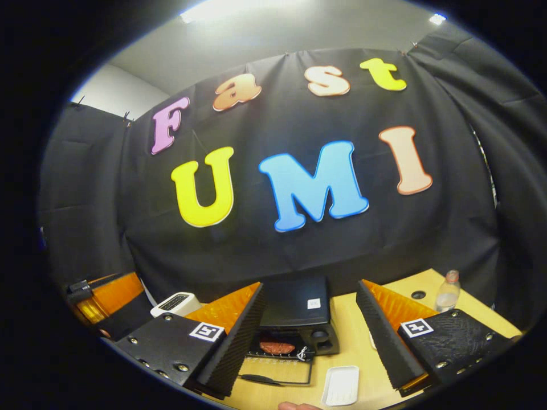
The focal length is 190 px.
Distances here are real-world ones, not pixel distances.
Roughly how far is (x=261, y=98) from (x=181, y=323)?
80.2 cm

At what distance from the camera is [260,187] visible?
633 mm

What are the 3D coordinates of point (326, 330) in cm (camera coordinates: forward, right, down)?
(27.8, 9.3, 29.5)

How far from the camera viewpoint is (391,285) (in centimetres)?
50.8

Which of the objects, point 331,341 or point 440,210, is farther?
point 440,210

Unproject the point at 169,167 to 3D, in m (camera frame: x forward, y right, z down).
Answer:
(0.712, -0.480, -0.191)

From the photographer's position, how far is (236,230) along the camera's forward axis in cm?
65.3

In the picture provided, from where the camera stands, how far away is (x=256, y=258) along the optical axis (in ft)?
2.100

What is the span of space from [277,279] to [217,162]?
545mm

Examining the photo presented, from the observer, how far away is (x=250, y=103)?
644mm

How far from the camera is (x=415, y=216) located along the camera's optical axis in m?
0.504

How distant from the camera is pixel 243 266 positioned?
65.0 centimetres

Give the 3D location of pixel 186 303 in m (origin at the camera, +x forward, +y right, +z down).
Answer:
(0.509, -0.335, 0.391)

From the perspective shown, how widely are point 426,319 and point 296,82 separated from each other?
0.870 m

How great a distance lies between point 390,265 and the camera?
528mm

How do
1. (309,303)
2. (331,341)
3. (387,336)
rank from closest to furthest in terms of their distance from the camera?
(387,336) → (331,341) → (309,303)

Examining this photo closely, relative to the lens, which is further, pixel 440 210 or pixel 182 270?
pixel 182 270

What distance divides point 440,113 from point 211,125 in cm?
100.1

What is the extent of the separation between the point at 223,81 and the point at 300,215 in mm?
822

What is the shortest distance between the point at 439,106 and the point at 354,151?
544 mm

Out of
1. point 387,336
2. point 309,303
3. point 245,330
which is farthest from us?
point 309,303

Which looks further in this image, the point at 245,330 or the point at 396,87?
the point at 396,87

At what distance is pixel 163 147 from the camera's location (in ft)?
2.413
